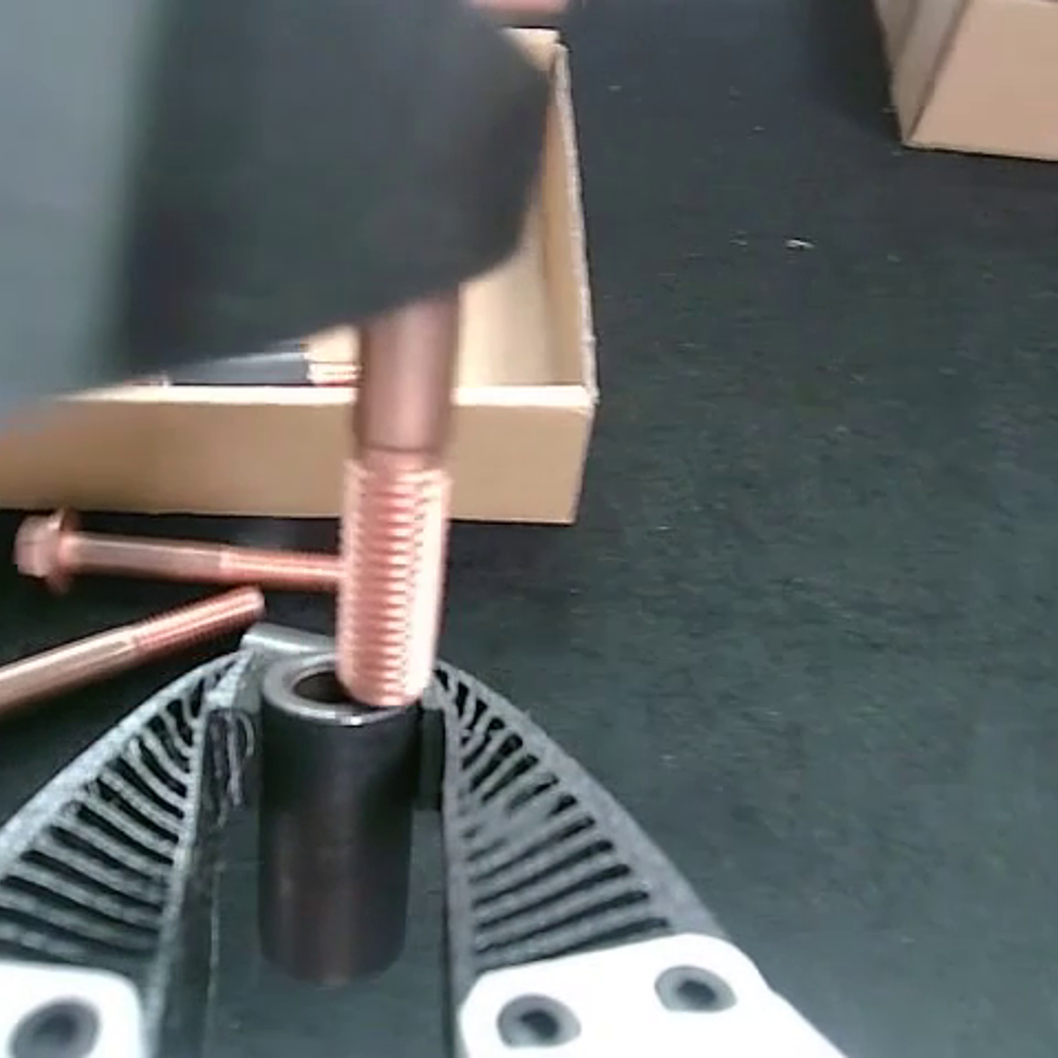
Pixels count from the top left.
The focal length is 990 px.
Please determine how far apart the bolt at (391, 578) and the sleeve at (333, 849) are. I need it in mm. Number only. 35
Quick check: width of the sleeve at (333, 849), in mm? Number only. 19
